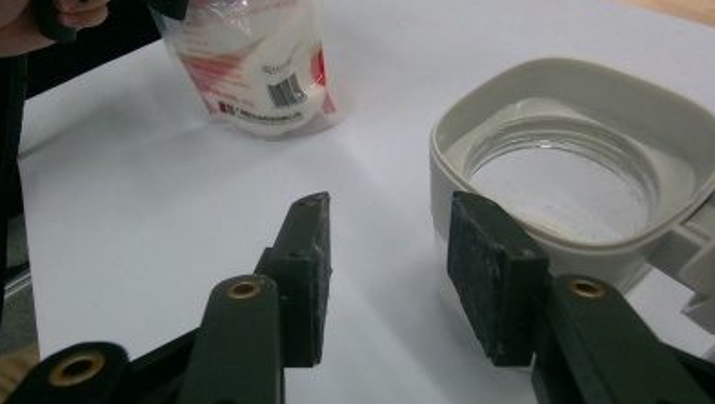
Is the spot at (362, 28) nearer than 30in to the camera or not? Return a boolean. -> true
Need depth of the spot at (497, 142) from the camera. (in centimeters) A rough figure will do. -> 16cm
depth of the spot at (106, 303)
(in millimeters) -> 242mm
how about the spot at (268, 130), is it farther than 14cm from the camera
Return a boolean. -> true
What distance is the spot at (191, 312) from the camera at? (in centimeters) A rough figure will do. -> 23cm
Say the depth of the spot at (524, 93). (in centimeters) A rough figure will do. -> 15cm
